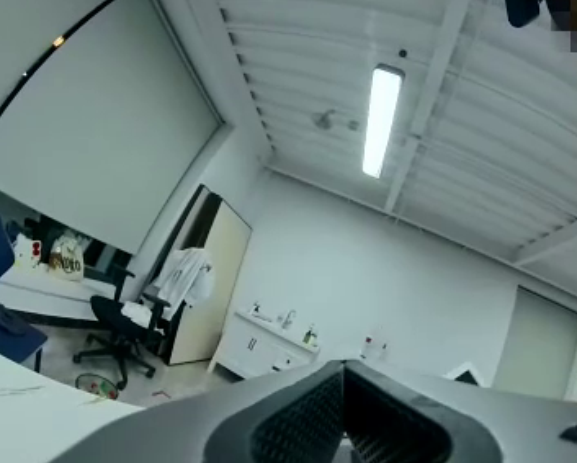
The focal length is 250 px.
Estimate the distance that separates the point at <334, 220> and the point at <126, 326>. Give it in m.
2.86 m
Given the point at <126, 326> and the point at <334, 220>, return the one closer to the camera.
the point at <126, 326>
Which has the larger depth value, the point at <348, 236> or the point at <370, 58>?
the point at <348, 236>
If you stretched a string from the point at <370, 58> straight to the point at <280, 202>, how long would it be? Give it in m.
2.52 m
Pick the nearer of the point at <417, 89> and the point at <280, 202>.
the point at <417, 89>
I'd like the distance from the camera to the point at <250, 305>. Give it in m.
3.45 m
I'd like to know the distance between the point at <417, 89> and the point at <348, 236>. Give it in m.
2.20 m
